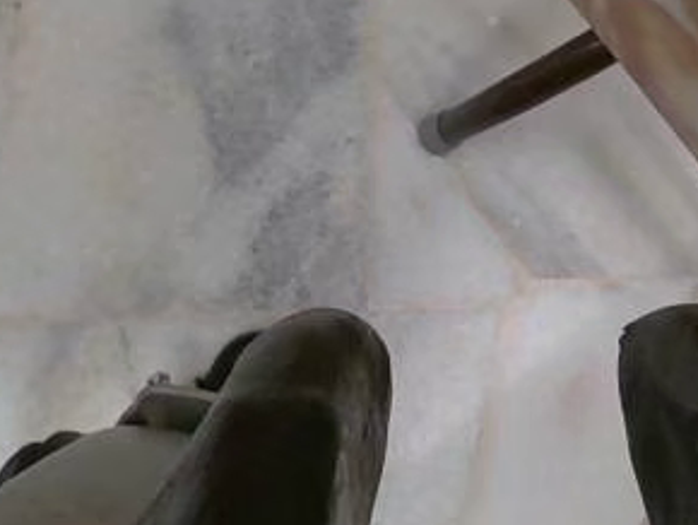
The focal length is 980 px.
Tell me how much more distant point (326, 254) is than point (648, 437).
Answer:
Estimated 54.1 centimetres.
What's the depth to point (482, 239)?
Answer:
That's 65.1 centimetres.
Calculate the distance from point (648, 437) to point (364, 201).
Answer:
54.2 centimetres or so.
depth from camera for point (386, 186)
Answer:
It's 64.7 centimetres away.
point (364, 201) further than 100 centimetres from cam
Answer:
no
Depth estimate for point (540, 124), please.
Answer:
64.4 centimetres or so.
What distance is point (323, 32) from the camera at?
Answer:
Depth: 63.7 centimetres.
